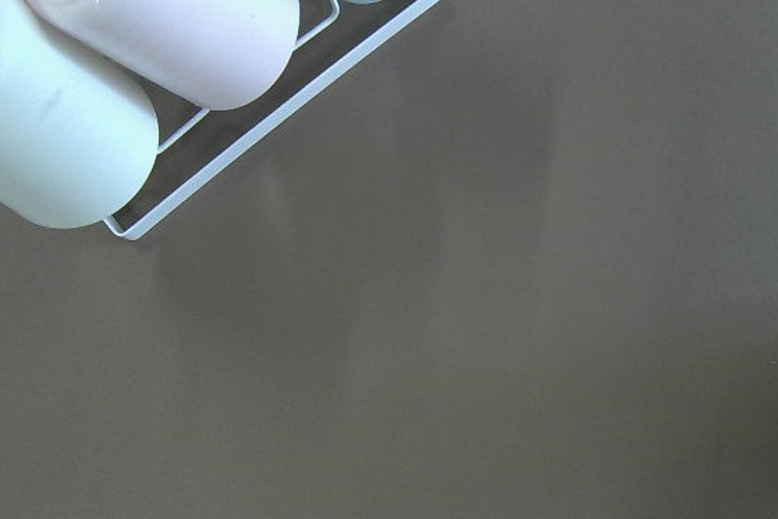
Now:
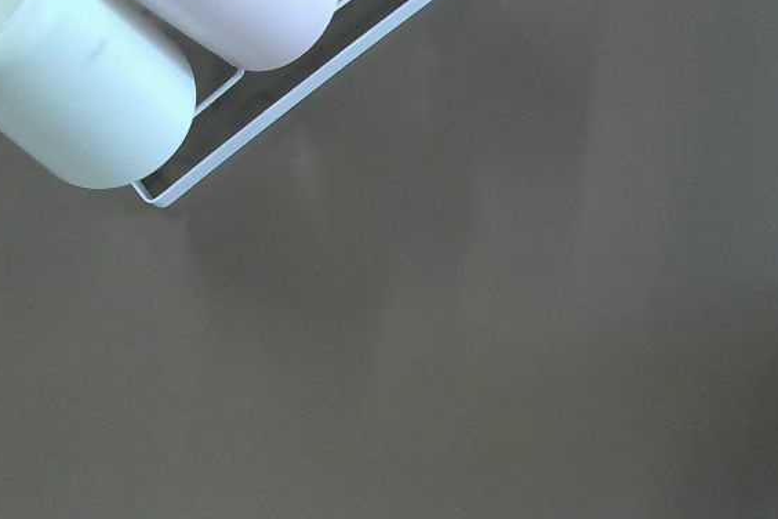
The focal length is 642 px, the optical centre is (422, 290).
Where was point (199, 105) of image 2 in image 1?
[163, 143]
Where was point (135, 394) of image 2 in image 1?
[108, 426]
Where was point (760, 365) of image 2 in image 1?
[722, 386]
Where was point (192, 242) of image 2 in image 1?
[162, 274]
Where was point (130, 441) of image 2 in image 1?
[103, 472]
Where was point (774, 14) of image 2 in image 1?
[729, 42]
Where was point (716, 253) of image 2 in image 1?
[677, 276]
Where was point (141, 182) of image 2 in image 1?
[112, 217]
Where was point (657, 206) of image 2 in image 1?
[618, 231]
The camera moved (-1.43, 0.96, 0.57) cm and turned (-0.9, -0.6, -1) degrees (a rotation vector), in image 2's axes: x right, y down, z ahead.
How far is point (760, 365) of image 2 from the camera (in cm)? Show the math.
Same point in image 1: (722, 386)
Lens distortion: small
With the camera's turn undone = (722, 386) rotated by (0.9, 0.6, 1) degrees = (728, 381)
Parallax in x = 728 − 760 = -32 px
Pixels from centre = 728 − 422 = 306 px
Depth = (focal length × move right − pixels from centre × move ahead) ÷ parallax = (642 × (-1.43) − 306 × 0.57) ÷ (-32) = (-918.06 − 174.42) ÷ (-32) = -1092.48 ÷ (-32) = 34.1 cm
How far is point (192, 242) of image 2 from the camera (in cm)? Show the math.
Same point in image 1: (162, 274)
Lens distortion: small
With the camera's turn undone = (162, 274) rotated by (0.9, 0.6, 1) degrees = (170, 260)
Parallax in x = 170 − 192 = -22 px
Pixels from centre = 170 − 422 = -252 px
Depth = (focal length × move right − pixels from centre × move ahead) ÷ parallax = (642 × (-1.43) − (-252) × 0.57) ÷ (-22) = (-918.06 − (-143.64)) ÷ (-22) = -774.42 ÷ (-22) = 35.2 cm
